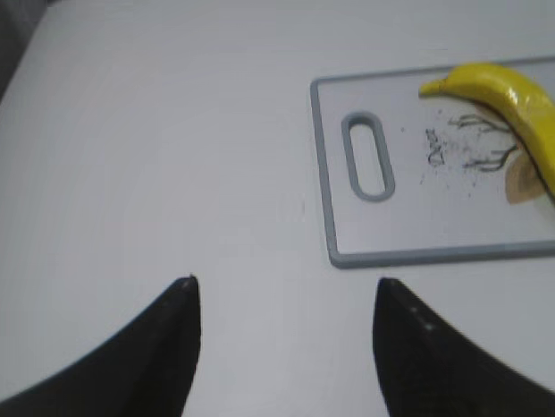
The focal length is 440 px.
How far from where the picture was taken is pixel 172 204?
0.42 metres

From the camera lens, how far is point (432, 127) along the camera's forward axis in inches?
17.22

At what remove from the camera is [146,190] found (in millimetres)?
433

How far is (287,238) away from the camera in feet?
1.28

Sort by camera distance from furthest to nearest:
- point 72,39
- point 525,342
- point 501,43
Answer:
point 72,39
point 501,43
point 525,342

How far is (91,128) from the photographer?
0.49 metres

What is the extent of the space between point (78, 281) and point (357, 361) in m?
0.24

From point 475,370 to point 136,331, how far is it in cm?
6.3

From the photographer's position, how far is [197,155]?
452mm

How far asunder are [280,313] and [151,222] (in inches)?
5.93

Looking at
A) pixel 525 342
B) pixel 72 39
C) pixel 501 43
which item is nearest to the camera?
pixel 525 342

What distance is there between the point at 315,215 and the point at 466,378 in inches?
12.87

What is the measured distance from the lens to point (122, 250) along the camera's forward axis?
39.7 centimetres

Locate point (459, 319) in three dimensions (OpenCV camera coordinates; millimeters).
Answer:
(139, 84, 339)

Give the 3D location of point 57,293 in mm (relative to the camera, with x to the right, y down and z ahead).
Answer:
(-187, 72, 379)

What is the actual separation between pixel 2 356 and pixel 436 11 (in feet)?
1.93

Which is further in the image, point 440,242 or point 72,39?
point 72,39

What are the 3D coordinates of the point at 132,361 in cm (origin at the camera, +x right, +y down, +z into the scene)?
(-2.5, 2.7, 7.9)

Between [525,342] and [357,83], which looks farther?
[357,83]

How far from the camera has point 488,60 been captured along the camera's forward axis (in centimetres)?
49.1

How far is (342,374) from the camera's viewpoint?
32.4 centimetres

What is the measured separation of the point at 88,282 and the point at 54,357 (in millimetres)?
63

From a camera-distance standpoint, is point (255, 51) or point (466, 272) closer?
point (466, 272)
